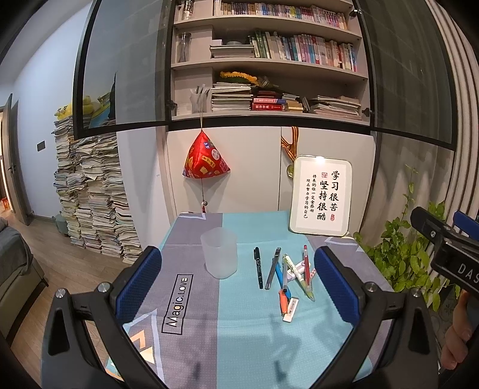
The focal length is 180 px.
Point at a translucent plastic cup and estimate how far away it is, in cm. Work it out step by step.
Location: (220, 253)
Edge pixels: (203, 256), (237, 250)
Apparent size = sqrt((237 - 203)**2 + (256 - 250)**2) = 35 px
Actual size ~ 7.2 cm
Depth = focal length * actual size / apparent size = 180 * 7.2 / 35 = 37.0 cm
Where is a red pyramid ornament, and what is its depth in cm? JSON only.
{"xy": [205, 159], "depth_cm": 68.2}
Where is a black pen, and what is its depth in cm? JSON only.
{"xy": [259, 271], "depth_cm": 39.9}
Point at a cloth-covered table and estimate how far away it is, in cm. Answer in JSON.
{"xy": [239, 335], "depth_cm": 24.8}
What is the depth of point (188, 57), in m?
0.699
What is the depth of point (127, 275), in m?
0.072
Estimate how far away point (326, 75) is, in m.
0.771
